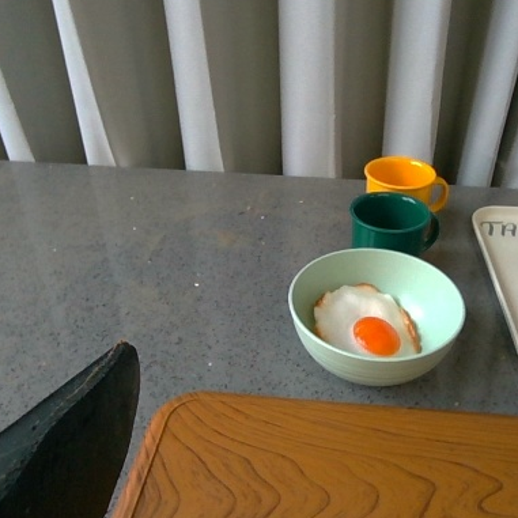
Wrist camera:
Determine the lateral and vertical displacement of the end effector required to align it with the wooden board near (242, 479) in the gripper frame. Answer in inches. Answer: left: 1.8 in; down: 8.4 in
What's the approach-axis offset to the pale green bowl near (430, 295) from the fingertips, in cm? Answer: about 28.2 cm
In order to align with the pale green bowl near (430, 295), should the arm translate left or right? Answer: right
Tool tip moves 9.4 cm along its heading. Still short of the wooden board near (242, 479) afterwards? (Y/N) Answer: Y
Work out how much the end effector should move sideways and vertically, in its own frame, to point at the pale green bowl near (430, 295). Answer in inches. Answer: right: 3.7 in; down: 7.2 in
